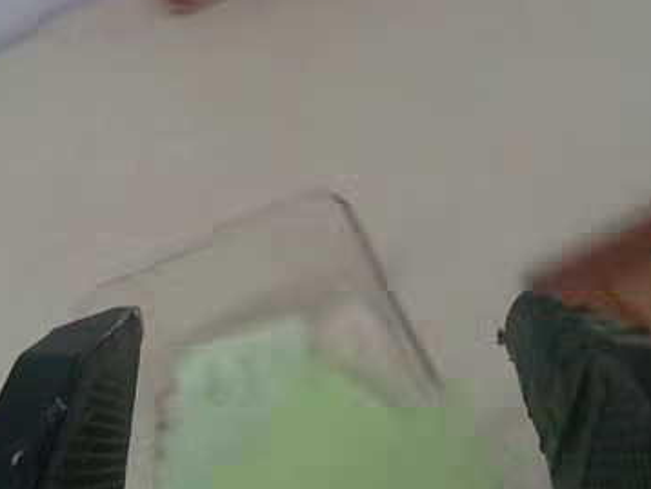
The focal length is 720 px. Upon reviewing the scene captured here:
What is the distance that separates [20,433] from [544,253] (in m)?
0.216

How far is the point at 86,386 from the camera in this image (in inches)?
2.92

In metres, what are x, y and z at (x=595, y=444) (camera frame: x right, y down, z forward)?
(0.030, 0.022, 0.080)

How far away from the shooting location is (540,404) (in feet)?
0.315

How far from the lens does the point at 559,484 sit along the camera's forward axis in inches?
3.60

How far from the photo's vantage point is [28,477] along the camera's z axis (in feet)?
0.202

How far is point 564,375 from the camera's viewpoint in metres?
0.087

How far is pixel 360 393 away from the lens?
218 millimetres

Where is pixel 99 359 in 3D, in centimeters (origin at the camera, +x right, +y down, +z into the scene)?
(-2.6, 1.3, 7.9)

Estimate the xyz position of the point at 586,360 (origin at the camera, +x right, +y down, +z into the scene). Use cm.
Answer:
(2.9, 1.3, 8.2)

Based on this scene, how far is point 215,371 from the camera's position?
24.6 cm

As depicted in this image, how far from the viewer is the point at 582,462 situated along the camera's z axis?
84 millimetres

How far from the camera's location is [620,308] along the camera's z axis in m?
0.225
